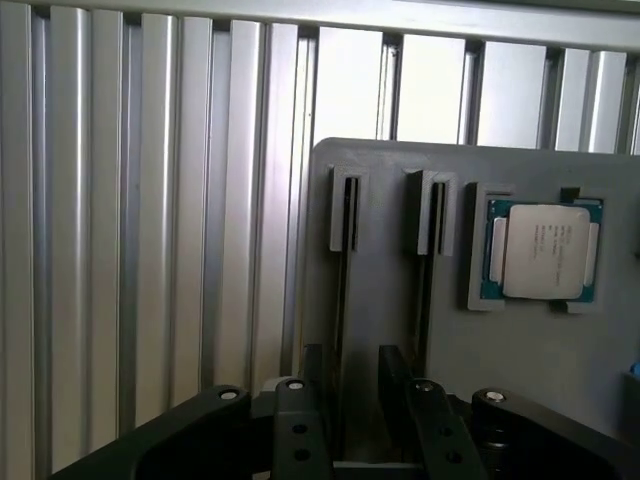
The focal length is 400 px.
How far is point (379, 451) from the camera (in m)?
0.192
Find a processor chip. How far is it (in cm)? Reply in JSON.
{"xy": [541, 250], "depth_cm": 17.4}
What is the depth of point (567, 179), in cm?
18.6
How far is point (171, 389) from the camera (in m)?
0.195
